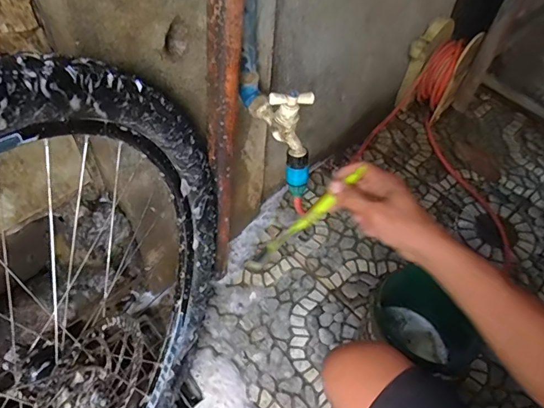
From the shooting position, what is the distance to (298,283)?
939 mm

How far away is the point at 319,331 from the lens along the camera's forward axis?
86.8 centimetres

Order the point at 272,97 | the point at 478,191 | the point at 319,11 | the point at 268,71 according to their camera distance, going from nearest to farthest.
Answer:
the point at 272,97
the point at 268,71
the point at 319,11
the point at 478,191

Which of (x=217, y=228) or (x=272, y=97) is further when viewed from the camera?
(x=217, y=228)

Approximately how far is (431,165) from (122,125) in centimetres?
90.1

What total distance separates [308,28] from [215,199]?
363 millimetres

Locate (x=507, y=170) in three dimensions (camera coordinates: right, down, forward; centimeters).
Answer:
(58.8, -8.3, 115.6)

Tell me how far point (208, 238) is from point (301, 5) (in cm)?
42.1

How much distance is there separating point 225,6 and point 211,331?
61.4cm

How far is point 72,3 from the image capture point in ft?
1.339

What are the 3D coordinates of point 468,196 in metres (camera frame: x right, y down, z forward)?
(0.470, -0.019, 1.102)

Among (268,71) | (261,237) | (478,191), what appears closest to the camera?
(268,71)

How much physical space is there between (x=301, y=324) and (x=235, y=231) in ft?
0.810

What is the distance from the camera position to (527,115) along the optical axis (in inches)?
51.08

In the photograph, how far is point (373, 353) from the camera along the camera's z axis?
54.8cm

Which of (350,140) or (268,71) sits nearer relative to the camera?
(268,71)

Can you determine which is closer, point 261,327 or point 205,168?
point 205,168

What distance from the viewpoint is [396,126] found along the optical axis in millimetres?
1253

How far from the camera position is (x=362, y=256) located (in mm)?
986

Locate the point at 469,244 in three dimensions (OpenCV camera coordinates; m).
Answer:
(0.442, 0.091, 1.028)

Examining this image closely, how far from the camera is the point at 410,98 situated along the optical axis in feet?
4.065

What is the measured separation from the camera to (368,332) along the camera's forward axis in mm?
742

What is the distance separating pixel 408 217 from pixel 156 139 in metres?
0.302
